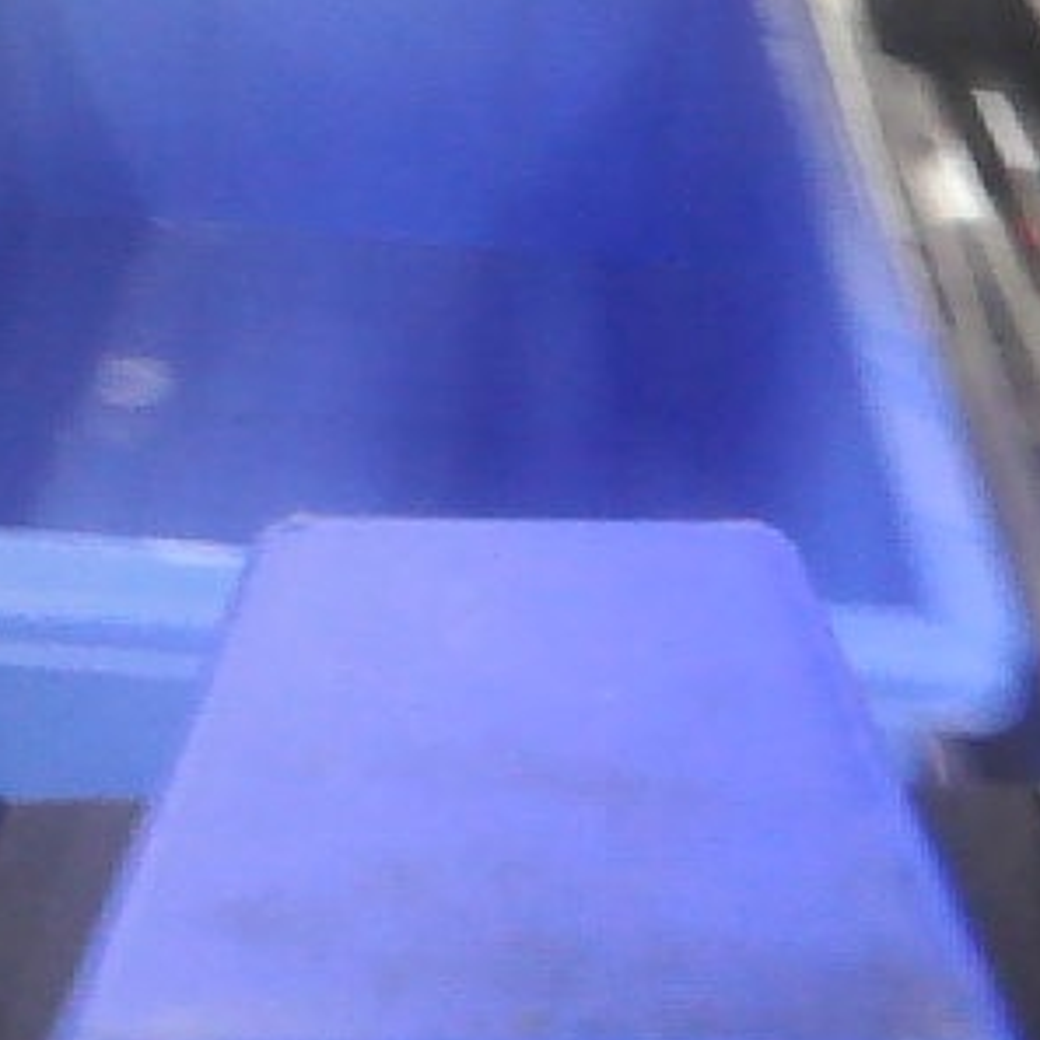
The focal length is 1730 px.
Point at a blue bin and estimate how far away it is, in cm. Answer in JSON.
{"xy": [145, 208], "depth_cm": 80.2}
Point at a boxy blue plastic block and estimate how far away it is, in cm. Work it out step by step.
Position in the image: (534, 985)
Endpoints: (103, 929), (964, 929)
Size in pixels = 964 - 103 = 861 px
True size: about 3.7 cm
Distance from the camera = focal length * true size / size in pixels = 1730 * 3.7 / 861 = 7.4 cm
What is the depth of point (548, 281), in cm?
79.0
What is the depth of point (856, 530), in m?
0.454
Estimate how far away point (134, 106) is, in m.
0.779
